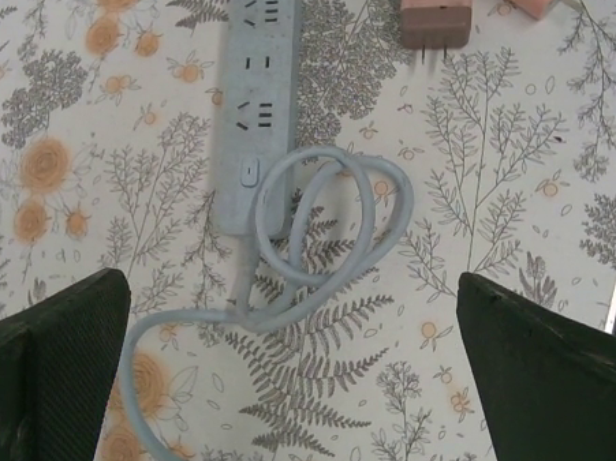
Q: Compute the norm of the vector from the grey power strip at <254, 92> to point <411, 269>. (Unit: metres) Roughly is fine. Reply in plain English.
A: From the grey power strip at <254, 92> to point <411, 269> it is 0.14 m.
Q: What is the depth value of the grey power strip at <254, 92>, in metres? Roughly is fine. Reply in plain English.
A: From the viewpoint of this photo, the grey power strip at <254, 92> is 0.33 m away.
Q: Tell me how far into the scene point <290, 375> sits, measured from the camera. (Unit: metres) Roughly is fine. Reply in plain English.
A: Point <290, 375> appears at a camera distance of 0.32 m.
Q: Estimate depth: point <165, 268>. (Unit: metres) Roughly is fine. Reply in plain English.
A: Seen from the camera, point <165, 268> lies at a depth of 0.35 m.
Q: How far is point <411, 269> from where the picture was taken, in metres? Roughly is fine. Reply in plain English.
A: Point <411, 269> appears at a camera distance of 0.32 m.
